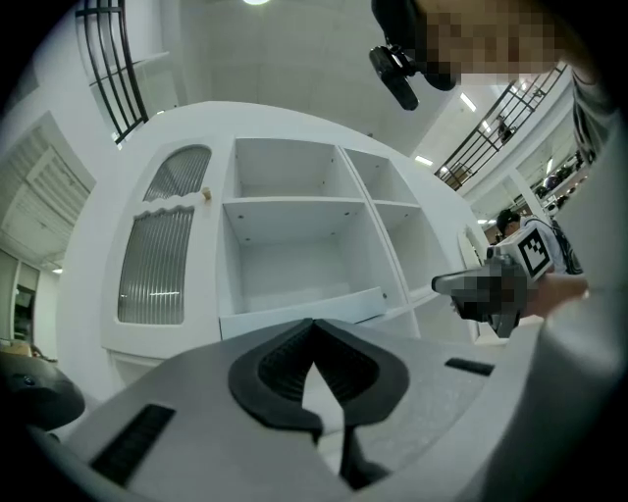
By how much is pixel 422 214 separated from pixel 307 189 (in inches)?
20.76

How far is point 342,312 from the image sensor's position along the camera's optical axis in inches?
10.37

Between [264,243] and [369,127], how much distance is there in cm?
482.2

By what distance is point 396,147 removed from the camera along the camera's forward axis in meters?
3.536

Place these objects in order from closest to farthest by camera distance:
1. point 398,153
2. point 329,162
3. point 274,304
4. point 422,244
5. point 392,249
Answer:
point 392,249 < point 274,304 < point 422,244 < point 329,162 < point 398,153

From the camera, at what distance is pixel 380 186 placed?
28.01 inches

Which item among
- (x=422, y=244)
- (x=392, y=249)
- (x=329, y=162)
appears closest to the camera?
(x=392, y=249)

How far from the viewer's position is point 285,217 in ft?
1.352

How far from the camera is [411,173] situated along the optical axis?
1.185m

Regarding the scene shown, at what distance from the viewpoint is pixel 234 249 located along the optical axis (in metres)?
0.397

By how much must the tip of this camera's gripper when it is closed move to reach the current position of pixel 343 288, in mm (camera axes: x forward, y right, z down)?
(440, 107, 98)

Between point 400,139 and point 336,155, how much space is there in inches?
184.54

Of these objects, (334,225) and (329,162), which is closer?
(334,225)

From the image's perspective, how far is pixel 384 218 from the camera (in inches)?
21.05

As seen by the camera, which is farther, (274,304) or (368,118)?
(368,118)

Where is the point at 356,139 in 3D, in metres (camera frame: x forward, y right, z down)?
(1.203, 0.411, -1.055)

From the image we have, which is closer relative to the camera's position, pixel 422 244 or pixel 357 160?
pixel 422 244

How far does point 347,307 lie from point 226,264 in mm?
276

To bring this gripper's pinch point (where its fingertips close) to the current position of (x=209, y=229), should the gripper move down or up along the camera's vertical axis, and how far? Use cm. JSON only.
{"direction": "up", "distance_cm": 9.3}

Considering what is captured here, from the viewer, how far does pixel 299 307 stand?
24.9cm

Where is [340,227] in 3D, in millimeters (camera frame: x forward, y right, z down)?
(543, 97, -80)

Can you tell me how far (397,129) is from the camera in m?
3.207

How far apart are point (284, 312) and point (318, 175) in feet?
2.054

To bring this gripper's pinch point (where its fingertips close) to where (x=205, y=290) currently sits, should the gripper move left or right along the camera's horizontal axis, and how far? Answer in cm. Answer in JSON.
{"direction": "left", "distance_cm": 19.4}

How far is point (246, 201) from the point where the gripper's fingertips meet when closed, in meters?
0.318

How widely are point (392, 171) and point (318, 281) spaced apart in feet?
2.031

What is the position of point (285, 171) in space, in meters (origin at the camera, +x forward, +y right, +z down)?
(0.600, -0.126, -0.345)
